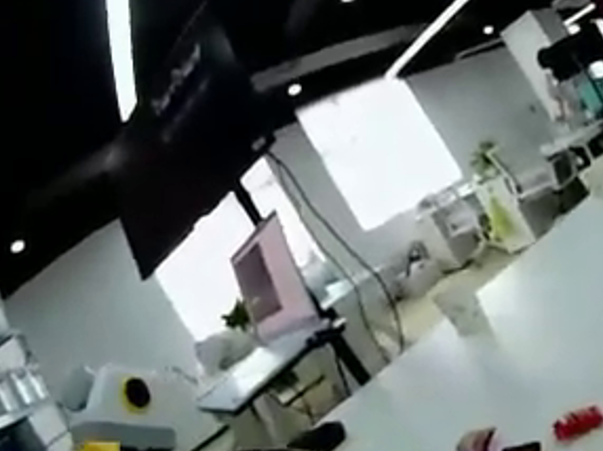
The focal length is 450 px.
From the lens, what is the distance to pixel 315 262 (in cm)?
500.8

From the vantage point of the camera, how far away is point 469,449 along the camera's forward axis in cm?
32.1

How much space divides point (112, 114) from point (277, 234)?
3.145 metres

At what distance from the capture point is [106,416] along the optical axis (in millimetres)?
275

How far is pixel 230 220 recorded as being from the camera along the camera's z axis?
4.836m

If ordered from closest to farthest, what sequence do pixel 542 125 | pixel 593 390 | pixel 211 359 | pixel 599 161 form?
pixel 593 390 < pixel 599 161 < pixel 211 359 < pixel 542 125

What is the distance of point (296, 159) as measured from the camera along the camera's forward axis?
17.307 feet

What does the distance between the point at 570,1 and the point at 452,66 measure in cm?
210.0

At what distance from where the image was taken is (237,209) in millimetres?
4906

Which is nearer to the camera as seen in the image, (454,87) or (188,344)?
(188,344)

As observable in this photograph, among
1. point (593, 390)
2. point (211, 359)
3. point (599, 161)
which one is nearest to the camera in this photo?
point (593, 390)

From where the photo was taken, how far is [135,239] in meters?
1.129

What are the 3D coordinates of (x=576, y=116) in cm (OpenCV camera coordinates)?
(253.0, -112.3, 359.2)

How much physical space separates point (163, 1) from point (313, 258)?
3.189 meters

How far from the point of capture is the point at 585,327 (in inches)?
16.42

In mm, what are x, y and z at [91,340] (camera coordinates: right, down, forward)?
(-2188, 1047, 4081)

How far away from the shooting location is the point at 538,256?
2.589 feet

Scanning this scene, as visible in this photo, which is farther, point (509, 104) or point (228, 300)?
point (509, 104)

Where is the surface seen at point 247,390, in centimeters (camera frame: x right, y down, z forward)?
(-10.9, 29.4, 77.7)

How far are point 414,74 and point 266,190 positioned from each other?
2.474 meters

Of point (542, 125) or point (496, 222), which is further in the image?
point (542, 125)

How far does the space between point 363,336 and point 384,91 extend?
13.298 ft

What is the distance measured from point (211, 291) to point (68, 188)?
181.2cm
